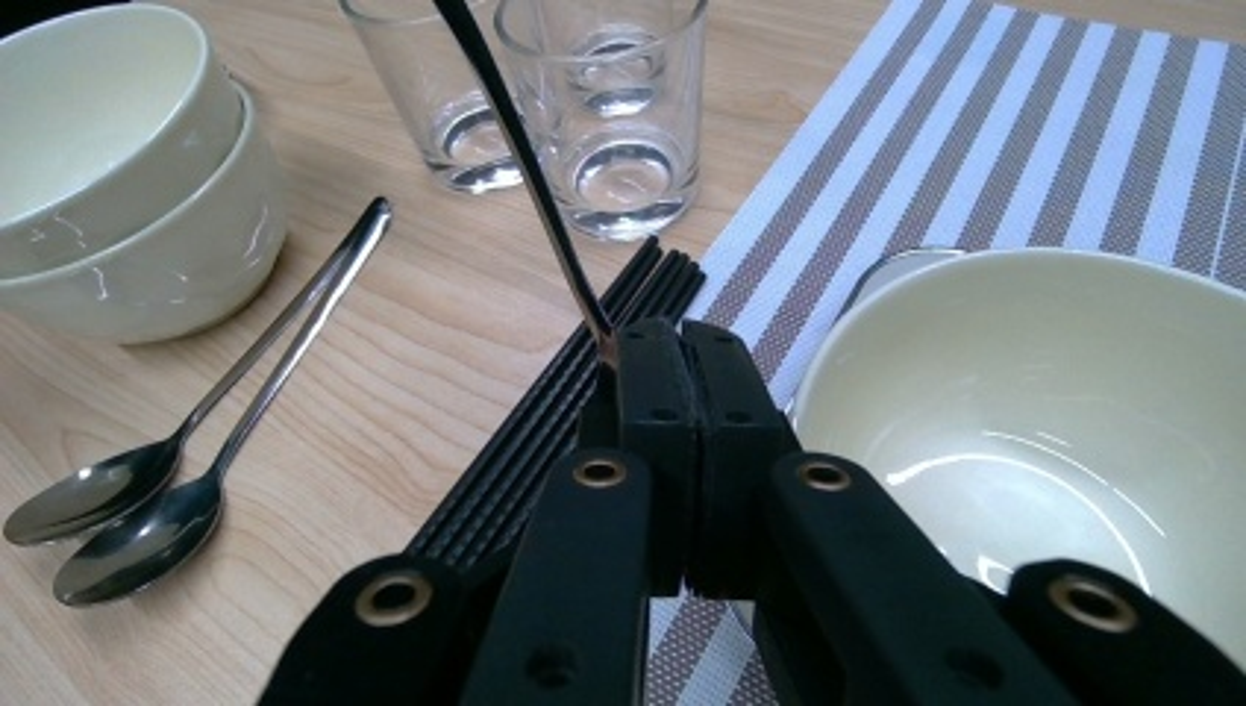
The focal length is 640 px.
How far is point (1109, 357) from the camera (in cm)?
15.7
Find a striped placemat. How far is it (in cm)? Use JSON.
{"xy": [1015, 127], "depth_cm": 27.8}
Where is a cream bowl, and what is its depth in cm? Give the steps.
Position in the image: (174, 277)
Edges: (72, 333), (277, 166)
Span in the image = √((277 − 72)² + (333 − 166)²) = 264 px
True span ≈ 9.5 cm
Depth = focal length × true span / span in the image = 640 × 9.5 / 264 = 23.0 cm
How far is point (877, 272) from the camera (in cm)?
22.0
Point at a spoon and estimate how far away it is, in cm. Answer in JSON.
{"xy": [139, 548], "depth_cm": 19.7}
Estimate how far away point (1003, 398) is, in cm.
17.4
